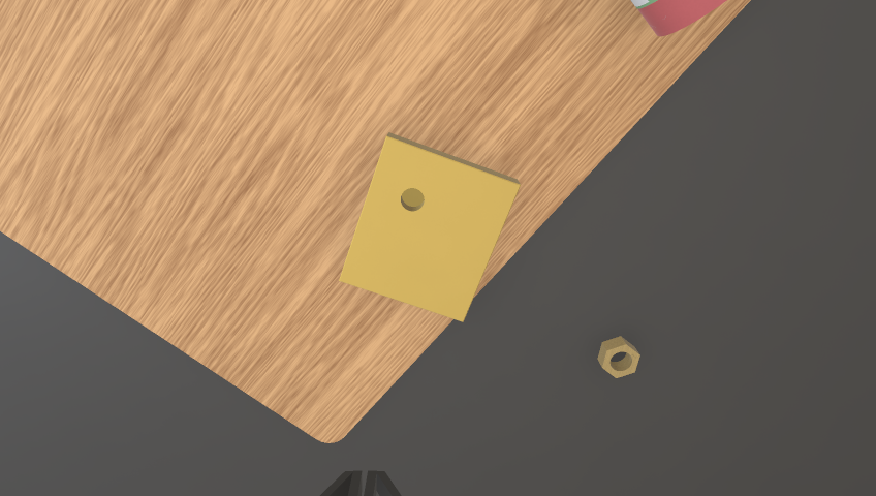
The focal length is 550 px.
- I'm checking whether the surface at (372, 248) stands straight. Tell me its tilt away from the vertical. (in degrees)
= 90
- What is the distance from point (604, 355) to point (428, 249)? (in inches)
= 4.7
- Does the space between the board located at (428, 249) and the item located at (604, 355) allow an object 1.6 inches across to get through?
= yes
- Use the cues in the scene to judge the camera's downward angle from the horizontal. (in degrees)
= 71
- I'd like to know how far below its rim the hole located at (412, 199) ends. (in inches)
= 0.4
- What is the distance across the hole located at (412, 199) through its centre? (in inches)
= 0.5
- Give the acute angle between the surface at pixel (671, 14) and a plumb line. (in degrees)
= 27
